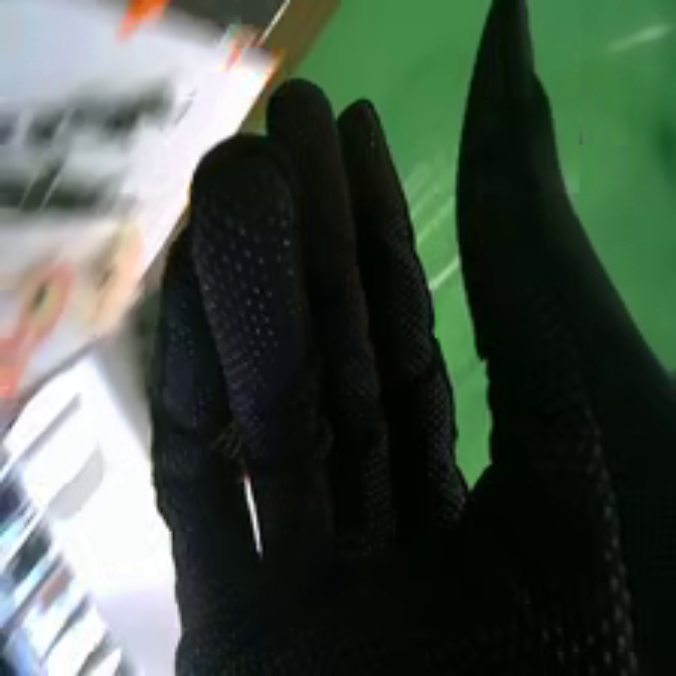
depth of pixel <191, 86>: 10.2 inches.
pixel <224, 107> distance from lens: 13.0 inches.
direct distance pixel <279, 55>–pixel <224, 107>: 2.7 inches.
pixel <82, 255> depth estimate: 11.2 inches.
pixel <279, 55> or pixel <155, 258> farther away: Pixel <155, 258>.
